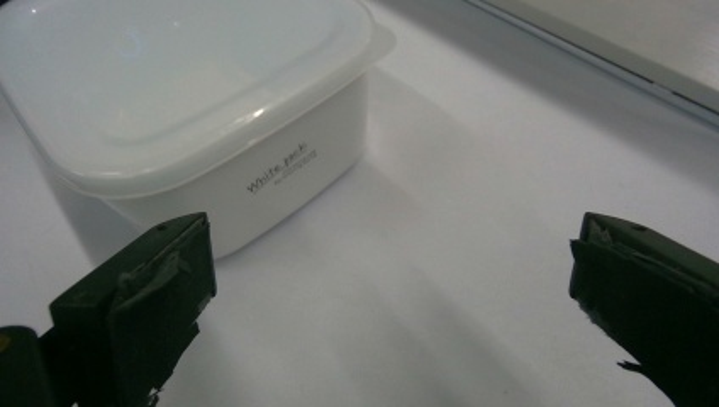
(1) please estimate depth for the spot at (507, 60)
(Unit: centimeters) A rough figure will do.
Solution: 22 centimeters.
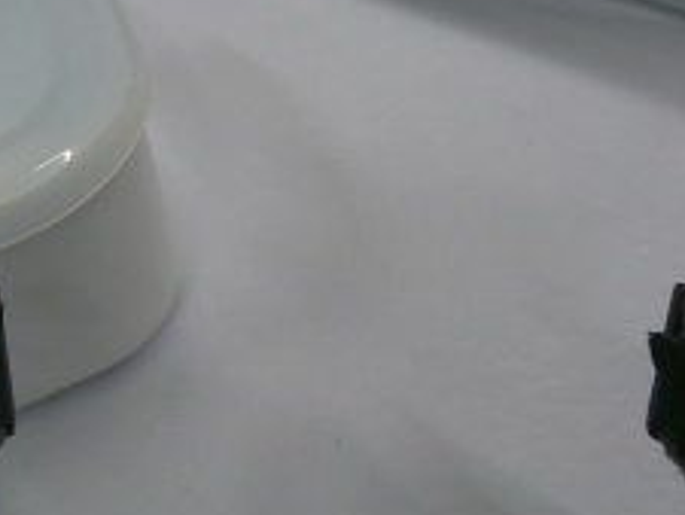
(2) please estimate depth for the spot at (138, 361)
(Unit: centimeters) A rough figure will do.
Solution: 15 centimeters.
